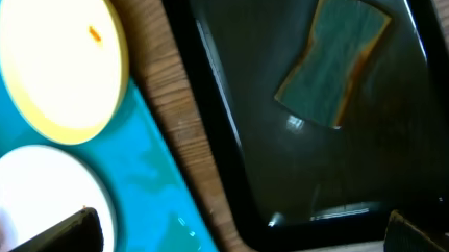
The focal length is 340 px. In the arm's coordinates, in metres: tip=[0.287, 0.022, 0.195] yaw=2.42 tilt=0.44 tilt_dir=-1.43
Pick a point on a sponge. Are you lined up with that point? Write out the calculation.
Sponge: pixel (333, 58)
Where the gripper would land: (320, 118)
Error right in the image ≈ 0.009 m
Error up in the image ≈ 0.045 m
Image right, in the arm's axes = (cos(yaw), sin(yaw)) = (cos(2.42), sin(2.42)) = (-0.751, 0.661)
Image up, in the arm's axes = (-sin(yaw), cos(yaw)) = (-0.661, -0.751)
Move = error right * image right + error up * image up = 0.009 * (-0.751, 0.661) + 0.045 * (-0.661, -0.751) = (-0.037, -0.028) m
Goal = tip + move = (0.287, 0.022) + (-0.037, -0.028) = (0.250, -0.006) m
Distance to move = sqrt((-0.037)^2 + (-0.028)^2) = 0.046 m
Lined up (within 0.02 m)? 0.046 >= 0.02, so no
